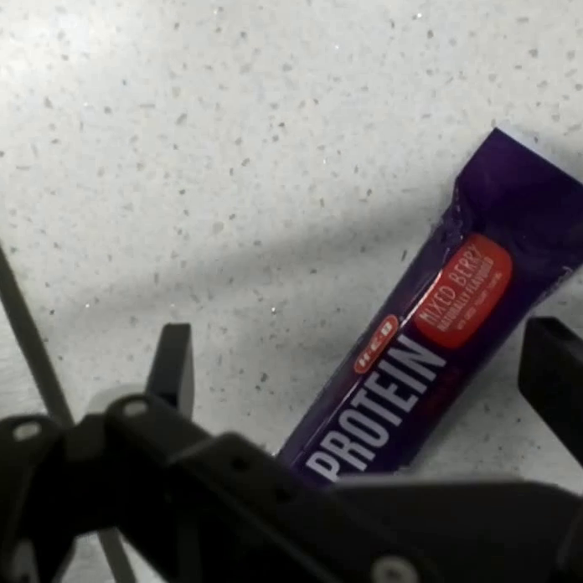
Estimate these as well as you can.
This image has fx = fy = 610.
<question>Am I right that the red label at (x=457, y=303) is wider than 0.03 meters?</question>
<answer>Nope</answer>
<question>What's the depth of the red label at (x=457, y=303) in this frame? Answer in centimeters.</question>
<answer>18.7 centimeters from the camera.</answer>
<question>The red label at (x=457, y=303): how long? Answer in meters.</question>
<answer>Maybe 0.035 meters.</answer>
